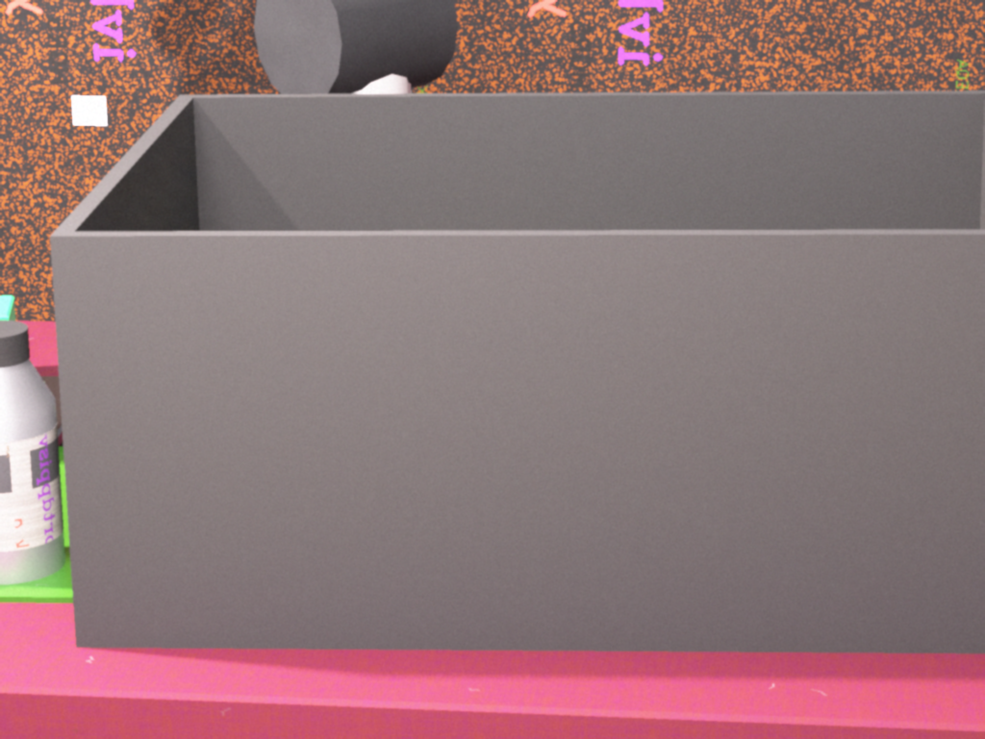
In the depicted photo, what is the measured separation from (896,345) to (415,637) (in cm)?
22.3

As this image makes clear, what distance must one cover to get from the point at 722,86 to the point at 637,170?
0.431m

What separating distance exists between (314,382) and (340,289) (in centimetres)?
3.9

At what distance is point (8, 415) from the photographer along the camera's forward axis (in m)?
1.114

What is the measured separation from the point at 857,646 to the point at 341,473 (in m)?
0.215

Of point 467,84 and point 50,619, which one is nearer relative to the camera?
point 50,619

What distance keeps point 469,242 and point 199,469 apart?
142 mm

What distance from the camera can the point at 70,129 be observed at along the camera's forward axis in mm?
1783

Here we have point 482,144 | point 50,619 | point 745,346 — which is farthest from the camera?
point 482,144

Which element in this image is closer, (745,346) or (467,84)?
(745,346)

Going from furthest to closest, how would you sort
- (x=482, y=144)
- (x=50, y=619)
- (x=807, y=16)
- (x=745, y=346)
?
1. (x=807, y=16)
2. (x=482, y=144)
3. (x=50, y=619)
4. (x=745, y=346)

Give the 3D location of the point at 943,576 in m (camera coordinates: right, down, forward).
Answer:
(0.177, 0.081, 1.043)

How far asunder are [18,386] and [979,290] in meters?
0.401

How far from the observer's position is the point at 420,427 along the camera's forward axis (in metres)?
1.037

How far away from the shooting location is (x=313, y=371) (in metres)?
1.033

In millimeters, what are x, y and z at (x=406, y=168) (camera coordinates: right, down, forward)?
(-42, -99, 1308)

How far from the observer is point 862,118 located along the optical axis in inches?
50.73

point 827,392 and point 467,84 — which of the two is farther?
point 467,84

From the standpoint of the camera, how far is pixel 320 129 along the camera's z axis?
1304 millimetres

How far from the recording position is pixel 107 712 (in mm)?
1030

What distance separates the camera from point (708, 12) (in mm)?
1705

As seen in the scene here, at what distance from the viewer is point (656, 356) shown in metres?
1.024

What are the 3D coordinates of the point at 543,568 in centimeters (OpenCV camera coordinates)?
(2.0, 7.8, 105.1)
